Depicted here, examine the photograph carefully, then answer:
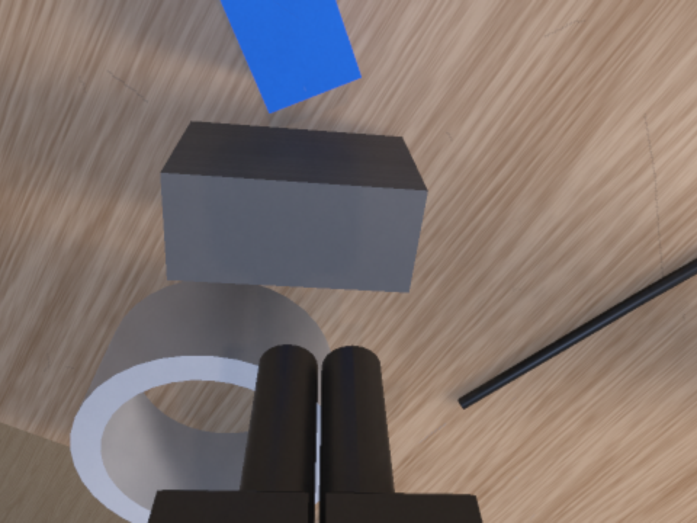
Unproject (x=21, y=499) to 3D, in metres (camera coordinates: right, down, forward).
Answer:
(-0.767, 0.556, 1.316)

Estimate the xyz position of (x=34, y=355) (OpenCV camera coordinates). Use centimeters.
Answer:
(-13.4, 4.0, 23.9)

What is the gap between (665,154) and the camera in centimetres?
21.3

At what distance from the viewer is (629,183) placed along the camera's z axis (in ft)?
0.71

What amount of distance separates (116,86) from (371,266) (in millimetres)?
103

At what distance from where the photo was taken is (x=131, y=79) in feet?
0.61

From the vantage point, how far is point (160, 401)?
0.26 meters

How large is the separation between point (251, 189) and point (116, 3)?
0.253ft

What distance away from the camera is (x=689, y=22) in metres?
0.19

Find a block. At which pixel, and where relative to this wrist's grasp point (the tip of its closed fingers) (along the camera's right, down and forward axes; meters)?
[291,208], offset (-0.010, -0.040, 0.033)

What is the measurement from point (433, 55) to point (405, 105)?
1.8cm

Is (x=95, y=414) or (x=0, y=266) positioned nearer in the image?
(x=95, y=414)

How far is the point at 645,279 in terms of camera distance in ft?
0.79

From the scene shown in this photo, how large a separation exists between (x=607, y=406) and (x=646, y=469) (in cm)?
5.6

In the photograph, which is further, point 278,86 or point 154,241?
point 154,241

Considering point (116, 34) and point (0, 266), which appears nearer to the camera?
point (116, 34)

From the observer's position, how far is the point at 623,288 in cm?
24.2

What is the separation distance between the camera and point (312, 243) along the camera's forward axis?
0.546 ft
